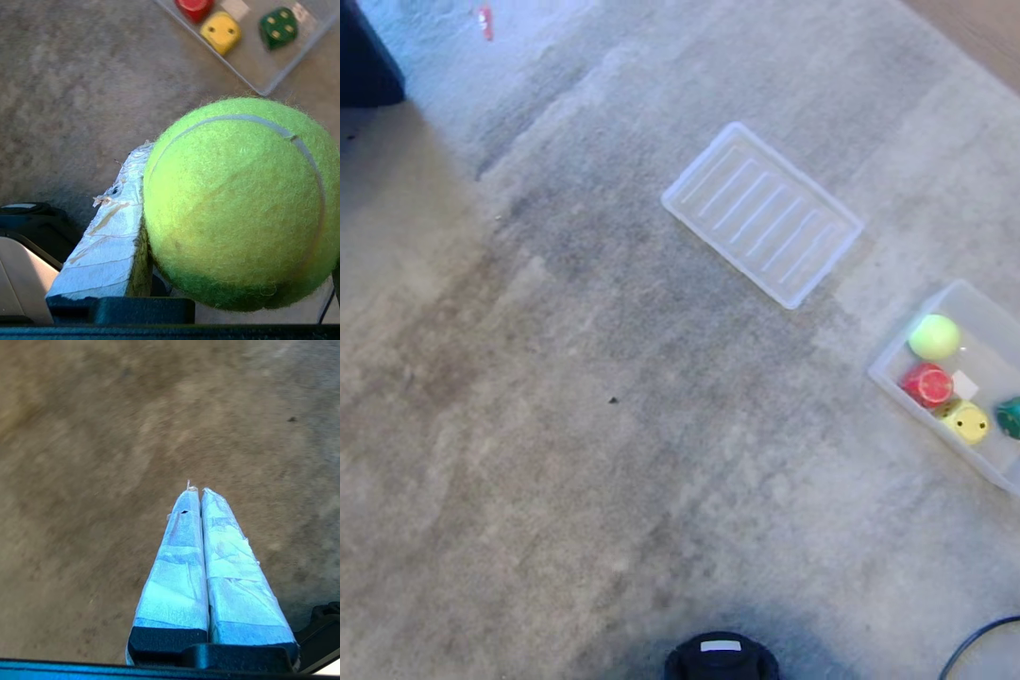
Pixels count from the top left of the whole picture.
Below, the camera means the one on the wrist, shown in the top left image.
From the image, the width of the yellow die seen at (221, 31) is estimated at 6 cm.
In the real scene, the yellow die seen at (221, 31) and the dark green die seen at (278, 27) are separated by 9 cm, point to point.
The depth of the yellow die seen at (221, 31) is 47 cm.
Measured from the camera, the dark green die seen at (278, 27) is 46 cm away.
